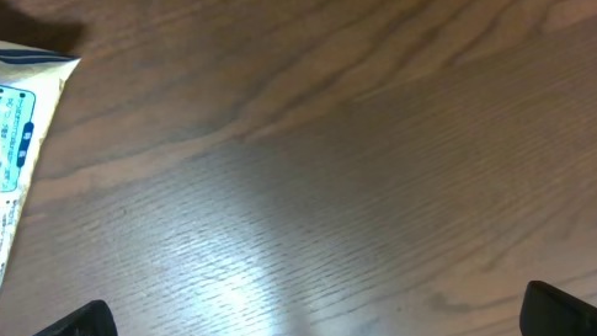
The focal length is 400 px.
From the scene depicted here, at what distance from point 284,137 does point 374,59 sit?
0.08 meters

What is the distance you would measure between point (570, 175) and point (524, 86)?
9.2cm

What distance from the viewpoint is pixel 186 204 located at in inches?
10.80

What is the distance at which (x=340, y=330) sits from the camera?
327mm

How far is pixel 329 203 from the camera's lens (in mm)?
292

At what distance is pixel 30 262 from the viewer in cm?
26.8

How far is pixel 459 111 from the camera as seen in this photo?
0.943ft

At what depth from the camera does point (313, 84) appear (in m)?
0.27

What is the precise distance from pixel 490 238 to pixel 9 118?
0.34m

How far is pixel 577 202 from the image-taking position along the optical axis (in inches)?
12.96

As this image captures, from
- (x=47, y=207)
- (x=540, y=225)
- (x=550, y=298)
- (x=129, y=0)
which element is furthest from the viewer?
(x=540, y=225)

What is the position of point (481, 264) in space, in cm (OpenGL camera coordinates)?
(15.5, -8.1, -33.1)

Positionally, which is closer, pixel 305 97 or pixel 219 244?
pixel 305 97

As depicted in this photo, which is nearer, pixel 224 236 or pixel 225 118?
pixel 225 118

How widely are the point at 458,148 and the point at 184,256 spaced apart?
216 mm

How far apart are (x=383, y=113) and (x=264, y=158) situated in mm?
88

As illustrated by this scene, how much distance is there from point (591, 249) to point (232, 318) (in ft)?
1.05

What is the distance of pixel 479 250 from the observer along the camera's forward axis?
327 millimetres

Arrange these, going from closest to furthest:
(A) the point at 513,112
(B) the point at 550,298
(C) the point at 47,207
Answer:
1. (B) the point at 550,298
2. (C) the point at 47,207
3. (A) the point at 513,112

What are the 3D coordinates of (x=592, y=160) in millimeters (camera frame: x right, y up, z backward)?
(241, 6, -319)

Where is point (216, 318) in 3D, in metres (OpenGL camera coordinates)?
(-0.063, -0.115, -0.304)

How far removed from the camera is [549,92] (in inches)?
11.63
